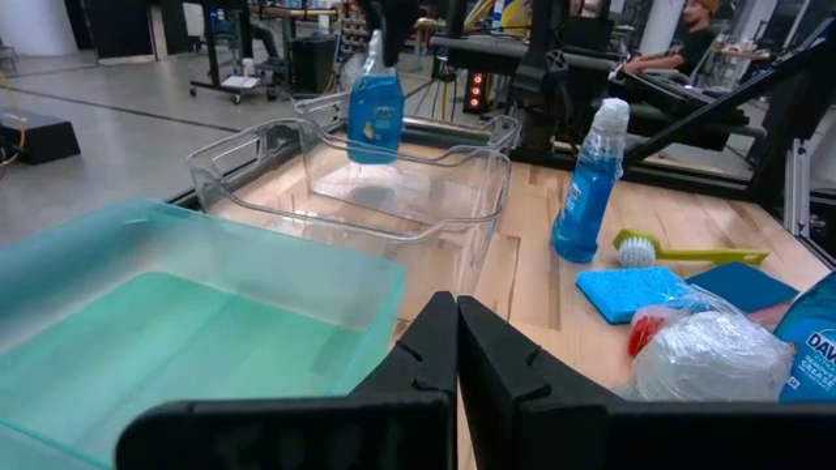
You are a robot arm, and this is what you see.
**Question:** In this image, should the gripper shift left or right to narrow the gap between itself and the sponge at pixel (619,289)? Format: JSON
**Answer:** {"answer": "right"}

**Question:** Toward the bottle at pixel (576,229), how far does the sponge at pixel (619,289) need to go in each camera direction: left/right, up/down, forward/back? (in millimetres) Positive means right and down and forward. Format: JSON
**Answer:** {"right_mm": -24, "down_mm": -58, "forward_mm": 47}

